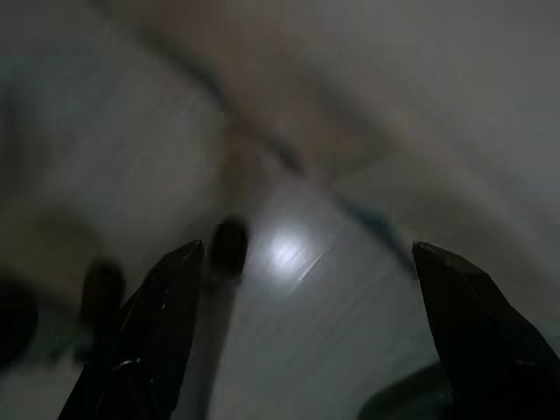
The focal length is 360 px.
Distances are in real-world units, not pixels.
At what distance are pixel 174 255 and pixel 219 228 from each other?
552 millimetres

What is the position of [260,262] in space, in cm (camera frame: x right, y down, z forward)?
(-3.7, 10.4, 64.9)

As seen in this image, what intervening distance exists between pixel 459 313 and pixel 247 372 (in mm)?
632

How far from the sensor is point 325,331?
65.2 centimetres

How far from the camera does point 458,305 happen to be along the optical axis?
0.084m

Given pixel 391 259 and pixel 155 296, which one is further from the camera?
pixel 391 259

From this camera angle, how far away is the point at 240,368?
0.642 meters

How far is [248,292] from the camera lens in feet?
2.125

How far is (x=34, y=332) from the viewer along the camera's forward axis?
0.377 m

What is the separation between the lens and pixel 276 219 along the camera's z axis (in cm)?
65.2

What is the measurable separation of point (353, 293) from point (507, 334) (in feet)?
1.998

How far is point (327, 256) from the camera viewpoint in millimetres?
655

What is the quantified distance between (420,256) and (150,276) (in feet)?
0.256

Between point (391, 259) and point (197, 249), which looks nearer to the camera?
point (197, 249)

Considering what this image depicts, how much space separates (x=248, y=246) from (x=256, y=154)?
0.168 metres

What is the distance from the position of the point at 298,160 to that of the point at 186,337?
56.8 cm

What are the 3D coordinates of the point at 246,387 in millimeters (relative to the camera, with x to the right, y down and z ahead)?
(-62, 329, 642)

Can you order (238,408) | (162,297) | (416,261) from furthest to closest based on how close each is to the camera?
(238,408) > (416,261) > (162,297)

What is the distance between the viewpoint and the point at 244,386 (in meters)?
0.642

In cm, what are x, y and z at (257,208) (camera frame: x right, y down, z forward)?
(-4.1, 0.5, 65.0)

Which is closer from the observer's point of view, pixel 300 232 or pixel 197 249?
pixel 197 249

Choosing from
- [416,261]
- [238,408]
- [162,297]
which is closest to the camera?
[162,297]

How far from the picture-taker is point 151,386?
0.233ft
